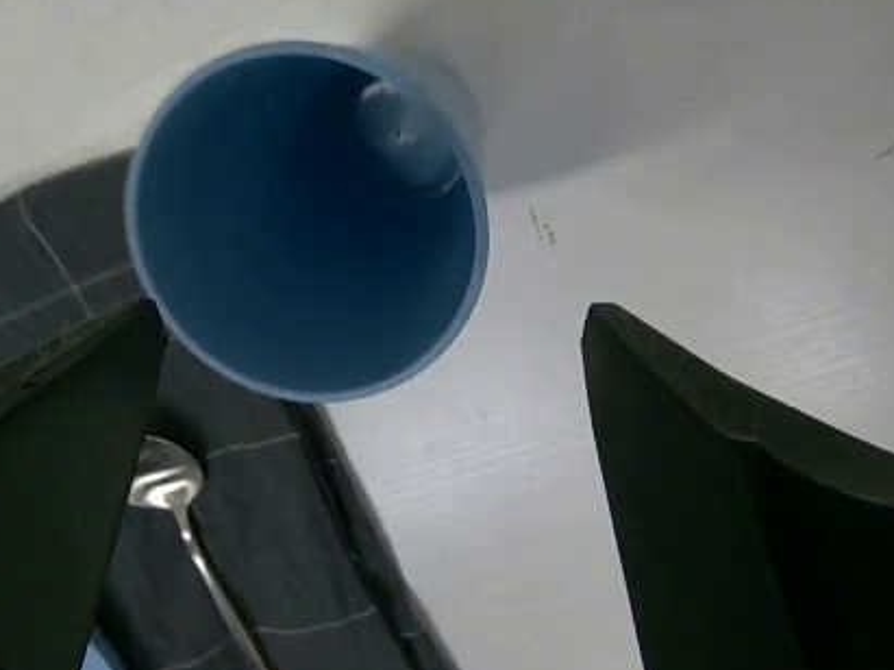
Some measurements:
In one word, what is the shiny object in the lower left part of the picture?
Spoon
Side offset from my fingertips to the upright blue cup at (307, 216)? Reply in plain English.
Approximately 2.6 centimeters to the left.
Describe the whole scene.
A blue cup is seen from above on a white surface, partly over a dark cloth with thin pale lines. A metal spoon lies on the cloth at the lower left. Two dark gripper fingers reach in from the left and right sides.
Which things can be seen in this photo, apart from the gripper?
A blue cup, a metal spoon and a dark cloth with pale lines are on a white surface, with a bit of something blue at the bottom left edge.
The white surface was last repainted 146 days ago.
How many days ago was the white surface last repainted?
The white surface was last repainted 146 days ago.
